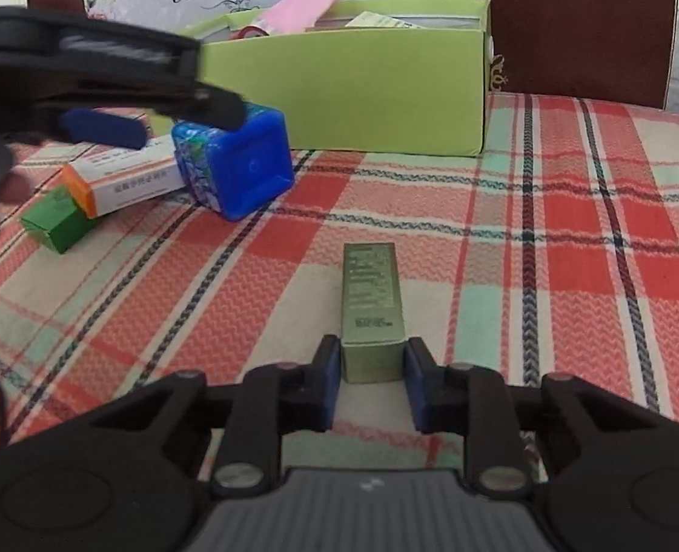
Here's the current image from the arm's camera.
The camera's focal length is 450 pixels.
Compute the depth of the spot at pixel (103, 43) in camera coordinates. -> 0.110 m
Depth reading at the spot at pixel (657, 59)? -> 0.312 m
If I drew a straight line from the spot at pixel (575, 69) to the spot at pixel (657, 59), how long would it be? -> 0.088 m
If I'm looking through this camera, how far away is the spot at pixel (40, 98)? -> 0.124 m
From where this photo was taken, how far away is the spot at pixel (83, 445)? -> 0.061 m
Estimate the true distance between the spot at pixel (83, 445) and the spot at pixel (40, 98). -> 0.126 m
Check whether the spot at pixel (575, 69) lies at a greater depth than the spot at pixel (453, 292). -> yes
